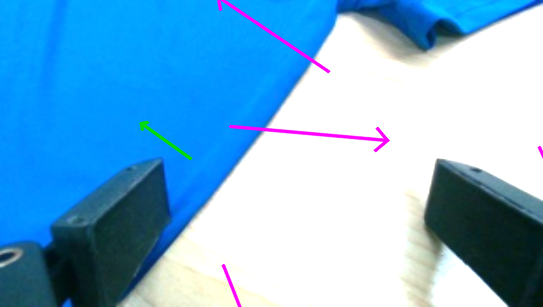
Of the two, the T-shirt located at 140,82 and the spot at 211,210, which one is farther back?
T-shirt located at 140,82
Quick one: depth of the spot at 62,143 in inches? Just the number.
4.7
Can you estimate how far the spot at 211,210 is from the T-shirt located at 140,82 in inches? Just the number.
2.9
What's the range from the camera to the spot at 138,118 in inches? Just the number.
4.9
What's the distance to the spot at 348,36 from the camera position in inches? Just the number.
5.6
